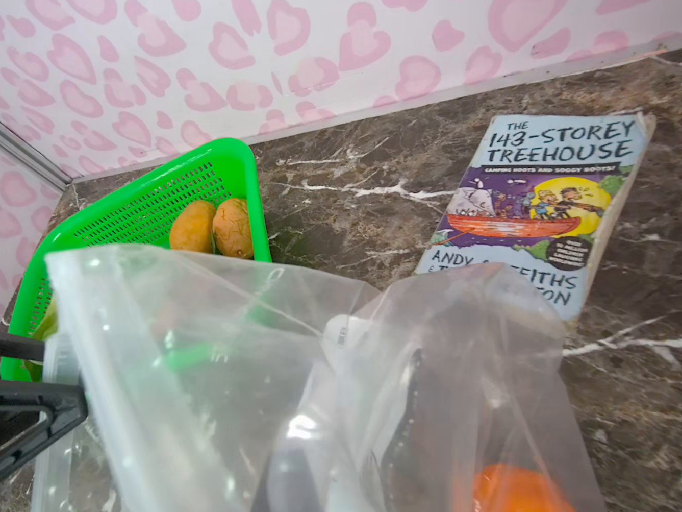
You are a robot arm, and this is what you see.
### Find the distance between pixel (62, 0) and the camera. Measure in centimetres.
~42.1cm.

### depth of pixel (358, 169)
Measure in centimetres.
~46.7cm.

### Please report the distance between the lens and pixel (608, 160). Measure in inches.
~13.7in.

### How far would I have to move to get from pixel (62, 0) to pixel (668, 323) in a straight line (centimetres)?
~73.3cm.

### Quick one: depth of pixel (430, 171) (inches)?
~17.1in.

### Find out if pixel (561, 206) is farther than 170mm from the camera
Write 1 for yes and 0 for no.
1

